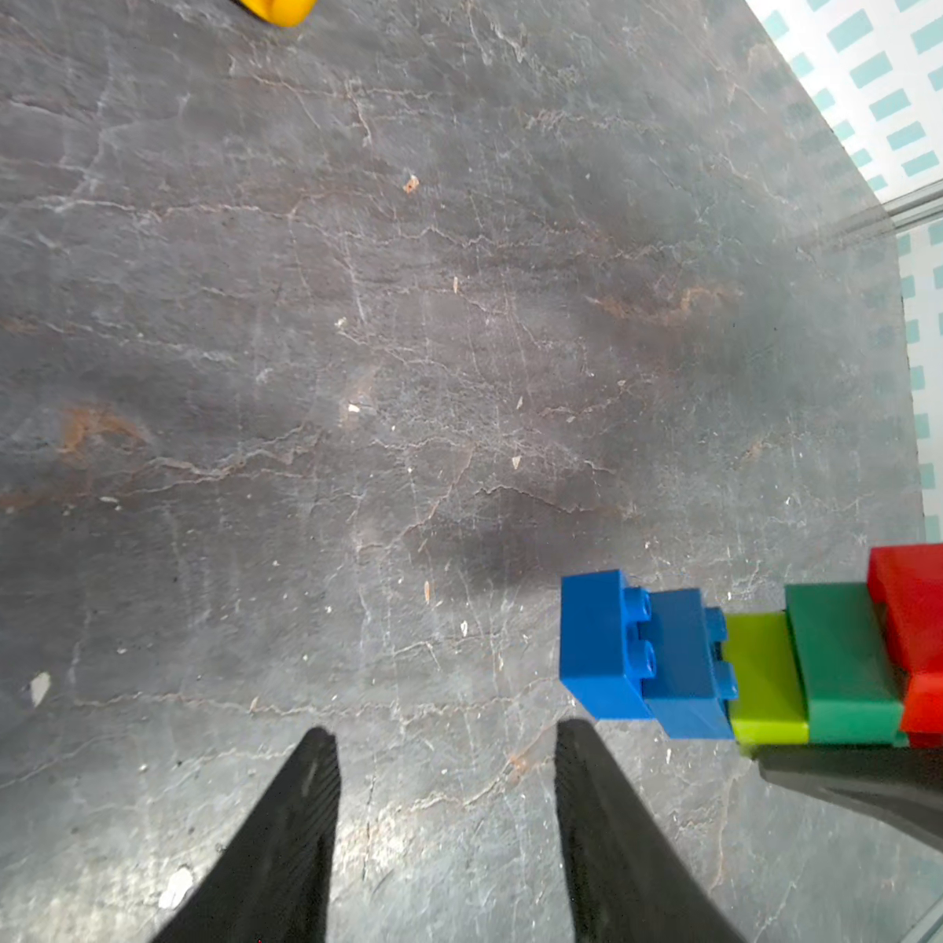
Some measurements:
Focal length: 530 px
- How far must I push the gripper forward so the fingertips line up with the green brick near (854,698)?
- roughly 0.028 metres
- Robot self-check: advance 0.08 metres in gripper direction; still short of the lime brick near (770,718)?
- no
- How much more forward travel do the fingers need to be level with the blue brick near (691,689)?
- roughly 0.042 metres
- How far should the hand move laterally to line up with the green brick near (854,698)?
- 0.101 metres right
- Does the extended centerline of the gripper come within 0.046 metres of the blue brick near (691,689)?
- no
- Where is the lime brick near (770,718) left-right relative to the gripper fingers, and how far?
- 0.091 metres right
